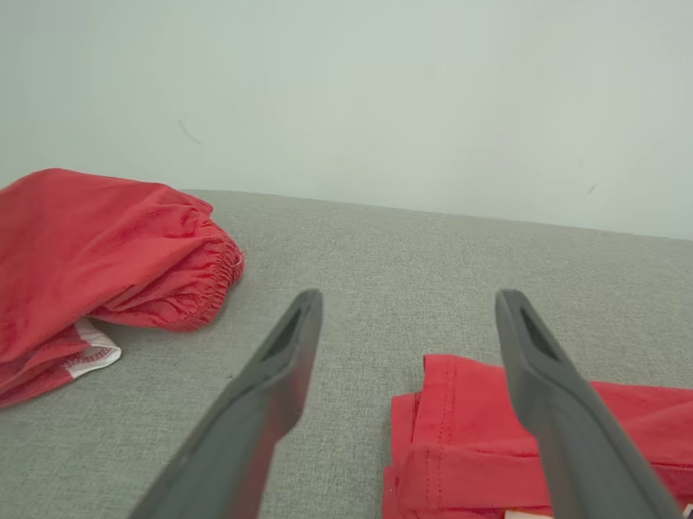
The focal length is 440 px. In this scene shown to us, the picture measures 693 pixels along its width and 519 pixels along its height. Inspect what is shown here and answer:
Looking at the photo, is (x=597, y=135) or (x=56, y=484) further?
(x=597, y=135)

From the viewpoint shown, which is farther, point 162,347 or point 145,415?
point 162,347

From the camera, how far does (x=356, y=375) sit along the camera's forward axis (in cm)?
24.4

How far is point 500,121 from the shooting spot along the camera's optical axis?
55.1 centimetres

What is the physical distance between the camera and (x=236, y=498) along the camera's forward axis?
65 millimetres

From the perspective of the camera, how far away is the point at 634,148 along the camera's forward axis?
54.7 centimetres

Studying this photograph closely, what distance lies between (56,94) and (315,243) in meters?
0.445

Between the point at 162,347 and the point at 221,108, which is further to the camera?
the point at 221,108

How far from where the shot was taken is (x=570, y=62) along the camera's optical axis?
51.2 centimetres

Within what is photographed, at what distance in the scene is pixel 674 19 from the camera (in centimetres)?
47.5

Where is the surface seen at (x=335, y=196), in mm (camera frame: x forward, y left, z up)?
(619, 13, 88)

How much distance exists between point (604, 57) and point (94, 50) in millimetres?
613

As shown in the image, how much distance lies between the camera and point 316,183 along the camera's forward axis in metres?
0.615

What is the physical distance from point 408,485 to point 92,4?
2.032 ft

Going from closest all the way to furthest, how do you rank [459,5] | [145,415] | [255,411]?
[255,411], [145,415], [459,5]

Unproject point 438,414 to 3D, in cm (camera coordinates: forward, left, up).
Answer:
(19.3, -4.2, -7.2)

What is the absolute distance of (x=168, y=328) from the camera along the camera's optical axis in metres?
0.261

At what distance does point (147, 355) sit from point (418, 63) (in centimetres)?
44.7

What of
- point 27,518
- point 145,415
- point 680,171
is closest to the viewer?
point 27,518

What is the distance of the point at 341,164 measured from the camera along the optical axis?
0.599 meters

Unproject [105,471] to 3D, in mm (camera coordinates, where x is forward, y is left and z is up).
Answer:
(202, 109, -96)

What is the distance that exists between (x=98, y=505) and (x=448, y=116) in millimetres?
523

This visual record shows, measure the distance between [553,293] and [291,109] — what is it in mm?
405
